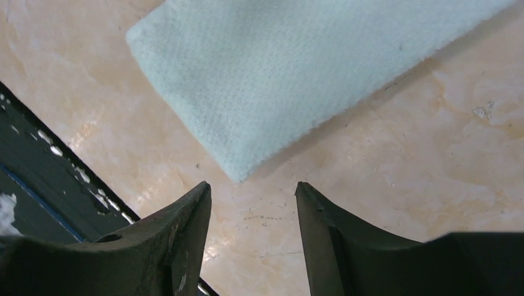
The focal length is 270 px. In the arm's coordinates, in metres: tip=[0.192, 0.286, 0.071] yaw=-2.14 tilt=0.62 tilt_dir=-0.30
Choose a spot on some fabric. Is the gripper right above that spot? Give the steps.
Fabric: pixel (257, 66)
Spot straight below the gripper: (266, 164)
Offset right in the image ≈ -0.007 m
Offset up in the image ≈ 0.065 m
Image right, in the arm's axes = (cos(yaw), sin(yaw)) = (cos(-2.14), sin(-2.14)) = (-0.539, -0.842)
Image up, in the arm's axes = (-sin(yaw), cos(yaw)) = (0.842, -0.539)
Move = offset right × image right + offset up × image up = -0.007 × (-0.539, -0.842) + 0.065 × (0.842, -0.539) = (0.059, -0.029) m
New position = tip + move = (0.192, 0.286) + (0.059, -0.029) = (0.251, 0.257) m
Length of the move = √(0.059² + (-0.029)²) = 0.066 m
Lined up (within 0.02 m)? 0.066 ≥ 0.02, so no
